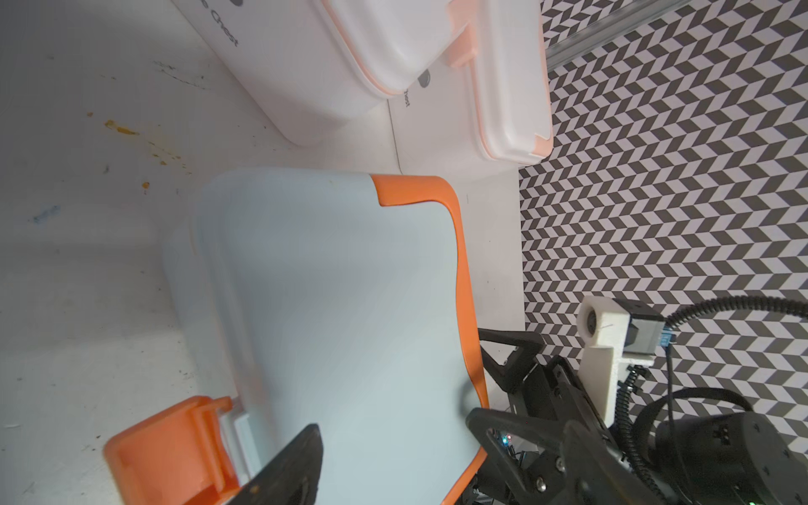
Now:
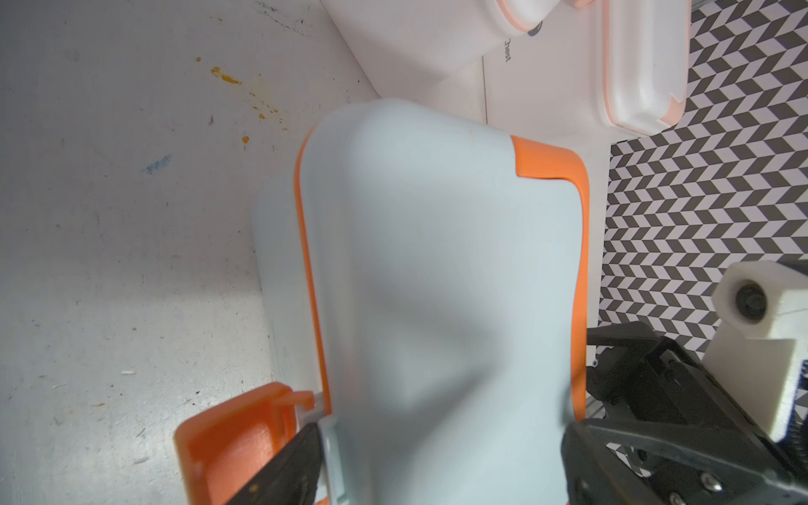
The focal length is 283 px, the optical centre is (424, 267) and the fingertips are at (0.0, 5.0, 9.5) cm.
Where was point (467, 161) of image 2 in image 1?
[329, 203]
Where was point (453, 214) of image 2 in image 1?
[320, 244]
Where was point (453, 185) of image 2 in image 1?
[317, 222]
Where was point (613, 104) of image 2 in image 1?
[488, 144]
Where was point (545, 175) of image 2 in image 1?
[410, 201]
